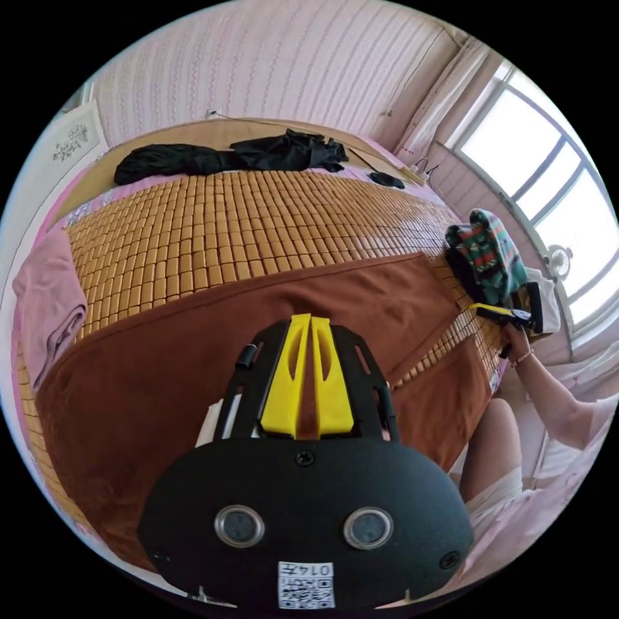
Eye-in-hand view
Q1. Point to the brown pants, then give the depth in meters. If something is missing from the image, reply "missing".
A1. (213, 348), 0.218 m

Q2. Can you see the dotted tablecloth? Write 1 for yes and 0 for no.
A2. 0

